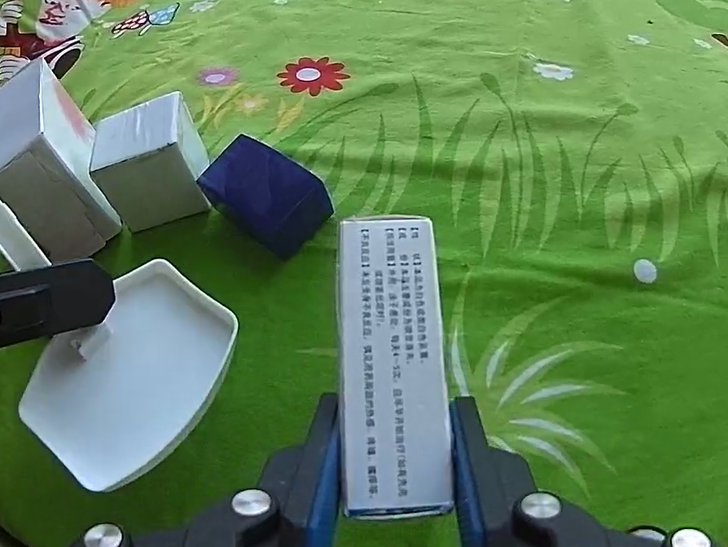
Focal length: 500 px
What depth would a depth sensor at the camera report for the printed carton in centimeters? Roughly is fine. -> 11
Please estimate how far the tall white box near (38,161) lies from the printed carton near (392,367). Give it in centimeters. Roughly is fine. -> 16
